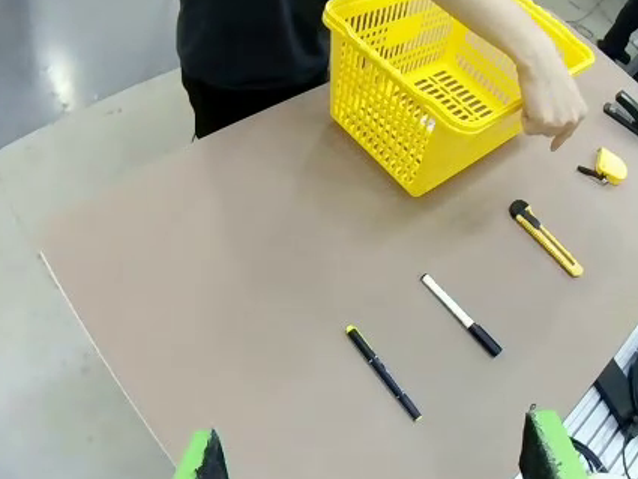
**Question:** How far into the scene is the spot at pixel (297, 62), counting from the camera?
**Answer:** 85.2 cm

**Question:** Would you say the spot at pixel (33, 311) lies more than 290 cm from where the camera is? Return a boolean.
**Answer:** false

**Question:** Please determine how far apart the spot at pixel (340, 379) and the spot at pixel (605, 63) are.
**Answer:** 96.2 cm

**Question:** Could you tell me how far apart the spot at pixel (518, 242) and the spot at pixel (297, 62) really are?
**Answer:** 44.6 cm

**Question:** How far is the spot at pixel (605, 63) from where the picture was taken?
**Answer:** 106.9 cm

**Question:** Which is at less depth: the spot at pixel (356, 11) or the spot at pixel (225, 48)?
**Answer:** the spot at pixel (356, 11)

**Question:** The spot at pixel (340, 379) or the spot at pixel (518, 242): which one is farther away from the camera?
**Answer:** the spot at pixel (518, 242)

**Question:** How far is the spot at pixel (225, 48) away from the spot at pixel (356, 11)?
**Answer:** 24.5 cm

